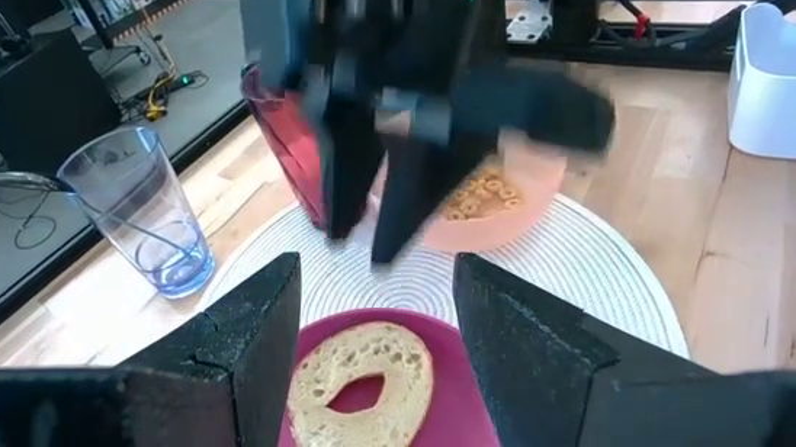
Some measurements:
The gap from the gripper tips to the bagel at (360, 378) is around 0.24m.
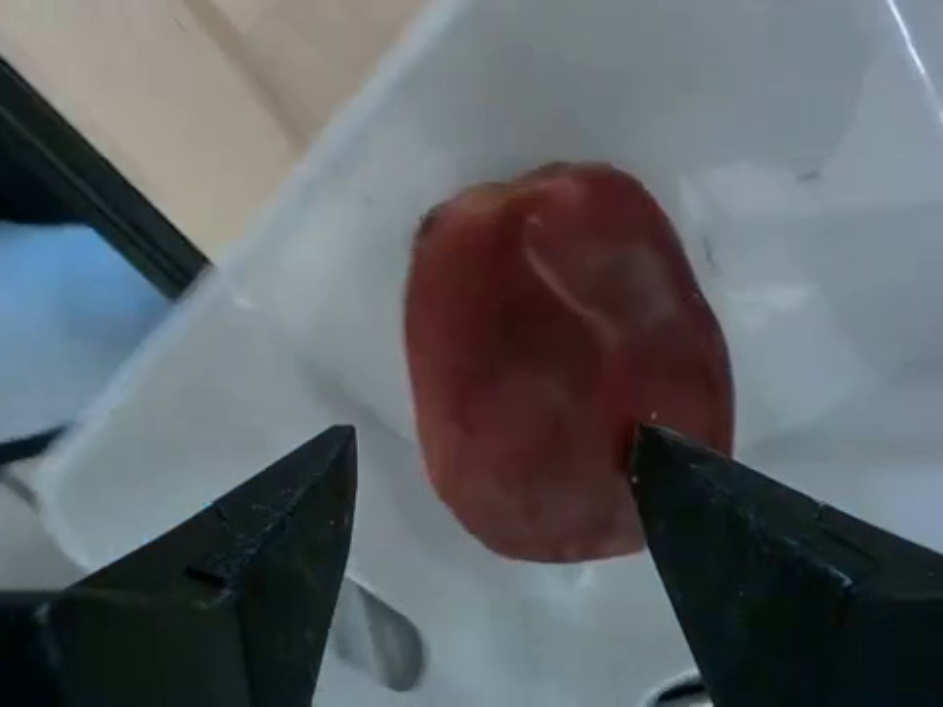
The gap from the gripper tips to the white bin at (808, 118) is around 0.10m.
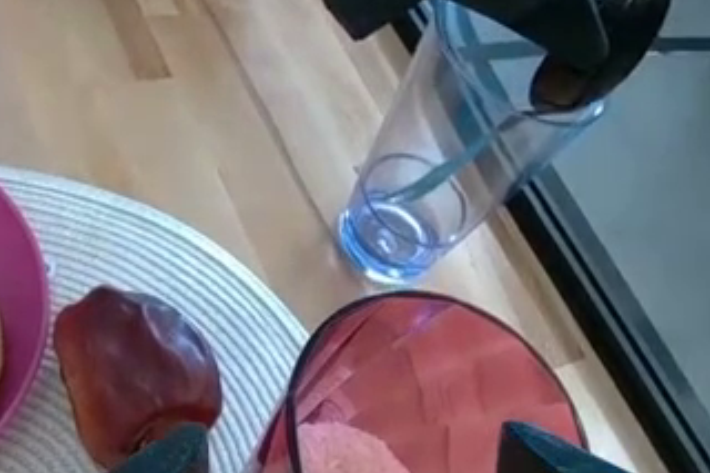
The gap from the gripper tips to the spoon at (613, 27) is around 0.22m.
